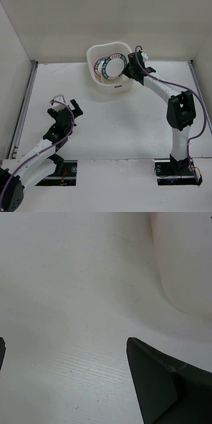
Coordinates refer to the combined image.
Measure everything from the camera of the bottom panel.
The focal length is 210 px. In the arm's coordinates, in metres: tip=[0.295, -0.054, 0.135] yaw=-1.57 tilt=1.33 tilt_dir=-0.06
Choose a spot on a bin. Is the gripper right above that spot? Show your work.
Bin: pixel (203, 258)
Going straight down, the gripper lands at: (46, 373)
Offset right in the picture ≈ 0.190 m
Offset up in the picture ≈ 0.142 m
Picture right, in the arm's axes = (cos(yaw), sin(yaw)) = (cos(-1.57), sin(-1.57)) = (0.001, -1.000)
Picture up, in the arm's axes = (-sin(yaw), cos(yaw)) = (1.000, 0.001)
Move = offset right × picture right + offset up × picture up = 0.190 × (0.001, -1.000) + 0.142 × (1.000, 0.001) = (0.142, -0.190) m
Goal = tip + move = (0.295, -0.054) + (0.142, -0.190) = (0.437, -0.244) m
Length of the move = √(0.142² + (-0.190)²) = 0.237 m
Lined up (within 0.02 m)? 0.237 ≥ 0.02, so no
